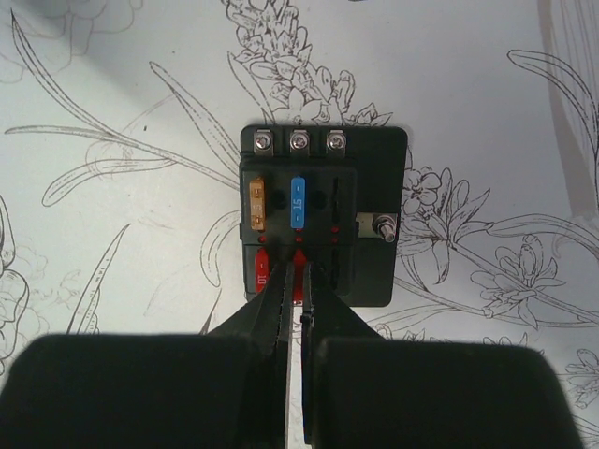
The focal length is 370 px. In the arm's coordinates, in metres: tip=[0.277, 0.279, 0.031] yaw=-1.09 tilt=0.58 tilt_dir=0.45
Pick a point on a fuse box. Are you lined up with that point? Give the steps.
Fuse box: at (321, 186)
Spot straight below the gripper: (289, 247)
Gap right in the picture ~ 0.014 m
Gap up in the picture ~ 0.033 m
Picture right, in the arm's axes = (cos(yaw), sin(yaw)) = (cos(-1.09), sin(-1.09)) = (0.462, -0.887)
Picture up, in the arm's axes = (-sin(yaw), cos(yaw)) = (0.887, 0.462)
Move = gap right * picture right + gap up * picture up = 0.014 * (0.462, -0.887) + 0.033 * (0.887, 0.462) = (0.036, 0.003) m
Goal = tip + move = (0.277, 0.279) + (0.036, 0.003) = (0.313, 0.282) m
Distance to move = sqrt(0.036**2 + 0.003**2) = 0.036 m
Lined up (within 0.02 m)? 0.036 >= 0.02, so no
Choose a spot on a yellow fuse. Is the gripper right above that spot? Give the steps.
Yellow fuse: at (256, 184)
Spot straight below the gripper: (289, 247)
Gap right in the picture ~ -0.011 m
Gap up in the picture ~ 0.035 m
Picture right, in the arm's axes = (cos(yaw), sin(yaw)) = (cos(-1.09), sin(-1.09)) = (0.462, -0.887)
Picture up, in the arm's axes = (-sin(yaw), cos(yaw)) = (0.887, 0.462)
Move = gap right * picture right + gap up * picture up = -0.011 * (0.462, -0.887) + 0.035 * (0.887, 0.462) = (0.026, 0.026) m
Goal = tip + move = (0.277, 0.279) + (0.026, 0.026) = (0.303, 0.305) m
Distance to move = sqrt(0.026**2 + 0.026**2) = 0.037 m
Lined up (within 0.02 m)? 0.037 >= 0.02, so no
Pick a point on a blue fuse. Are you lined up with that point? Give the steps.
Blue fuse: at (298, 182)
Spot straight below the gripper: (289, 247)
Gap right in the picture ~ 0.004 m
Gap up in the picture ~ 0.036 m
Picture right, in the arm's axes = (cos(yaw), sin(yaw)) = (cos(-1.09), sin(-1.09)) = (0.462, -0.887)
Picture up, in the arm's axes = (-sin(yaw), cos(yaw)) = (0.887, 0.462)
Move = gap right * picture right + gap up * picture up = 0.004 * (0.462, -0.887) + 0.036 * (0.887, 0.462) = (0.034, 0.013) m
Goal = tip + move = (0.277, 0.279) + (0.034, 0.013) = (0.311, 0.292) m
Distance to move = sqrt(0.034**2 + 0.013**2) = 0.036 m
Lined up (within 0.02 m)? 0.036 >= 0.02, so no
